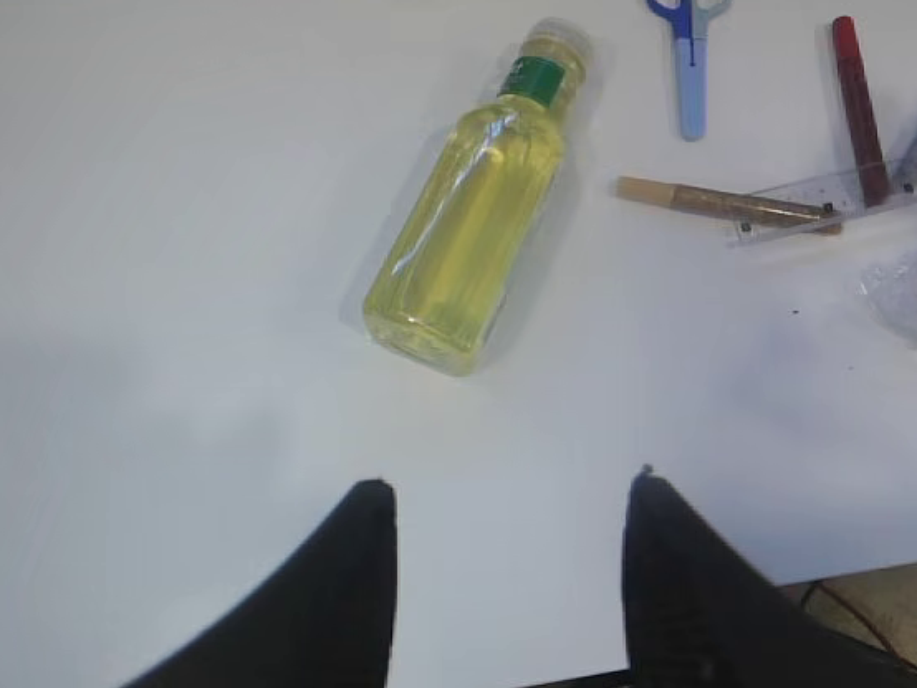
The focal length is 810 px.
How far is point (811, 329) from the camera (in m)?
0.450
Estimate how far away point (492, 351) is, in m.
0.438
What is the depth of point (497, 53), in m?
0.503
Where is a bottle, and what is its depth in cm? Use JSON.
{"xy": [436, 296], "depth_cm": 38.6}
